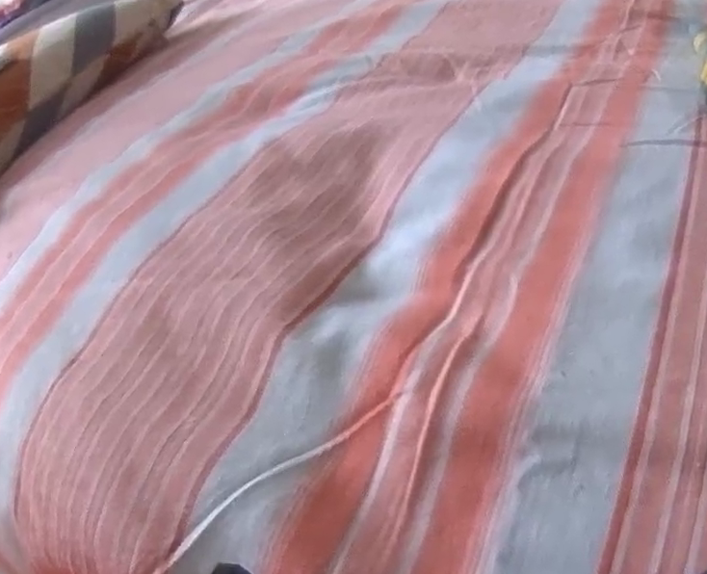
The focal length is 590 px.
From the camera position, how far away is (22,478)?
18.4cm

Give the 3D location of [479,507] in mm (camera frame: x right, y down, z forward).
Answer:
(28, 51, 129)

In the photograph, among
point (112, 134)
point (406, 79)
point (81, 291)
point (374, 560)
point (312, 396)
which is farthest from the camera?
point (112, 134)

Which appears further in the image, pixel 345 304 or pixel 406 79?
pixel 406 79

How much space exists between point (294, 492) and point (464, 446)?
0.045 meters

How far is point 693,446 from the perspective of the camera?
0.396 ft

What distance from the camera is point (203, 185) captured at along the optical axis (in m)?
0.273

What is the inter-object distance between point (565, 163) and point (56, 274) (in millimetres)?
224

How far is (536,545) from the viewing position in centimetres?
11.8

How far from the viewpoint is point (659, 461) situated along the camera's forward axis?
121 mm

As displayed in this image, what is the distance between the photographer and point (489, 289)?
178 millimetres

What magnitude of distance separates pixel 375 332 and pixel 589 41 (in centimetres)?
25.0

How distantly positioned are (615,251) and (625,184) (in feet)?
0.133

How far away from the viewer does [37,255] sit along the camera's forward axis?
10.94 inches

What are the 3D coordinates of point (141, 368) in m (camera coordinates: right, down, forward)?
(-0.072, 0.024, 0.192)

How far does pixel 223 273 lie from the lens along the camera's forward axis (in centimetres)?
21.5

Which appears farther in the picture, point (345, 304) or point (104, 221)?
point (104, 221)

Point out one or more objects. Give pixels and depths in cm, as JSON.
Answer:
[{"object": "pink-and-grey striped bed", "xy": [379, 253], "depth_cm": 20.4}, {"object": "striped pillow", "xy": [25, 91], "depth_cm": 44.1}]
